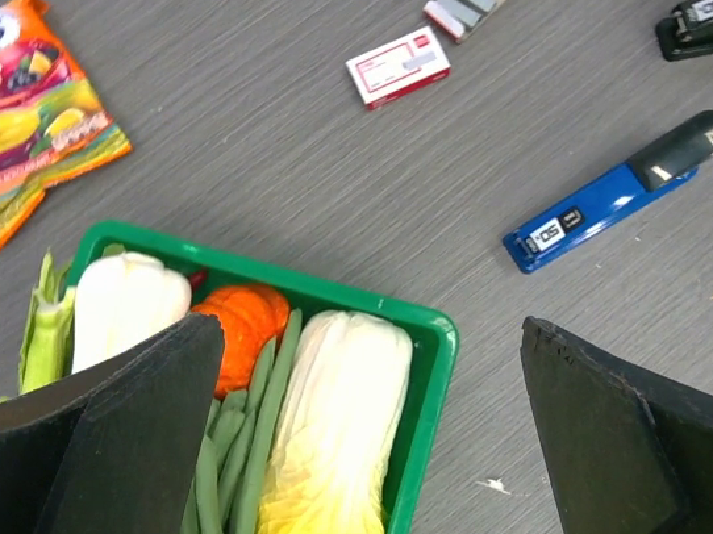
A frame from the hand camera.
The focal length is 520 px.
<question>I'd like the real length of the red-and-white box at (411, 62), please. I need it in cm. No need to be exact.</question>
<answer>7 cm.</answer>
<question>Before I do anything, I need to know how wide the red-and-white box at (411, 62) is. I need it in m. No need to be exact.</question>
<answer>0.04 m.</answer>
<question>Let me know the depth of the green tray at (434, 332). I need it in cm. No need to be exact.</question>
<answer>30 cm.</answer>
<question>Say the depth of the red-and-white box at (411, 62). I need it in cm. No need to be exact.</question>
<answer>38 cm.</answer>
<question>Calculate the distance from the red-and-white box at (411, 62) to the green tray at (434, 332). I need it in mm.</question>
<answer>206 mm.</answer>
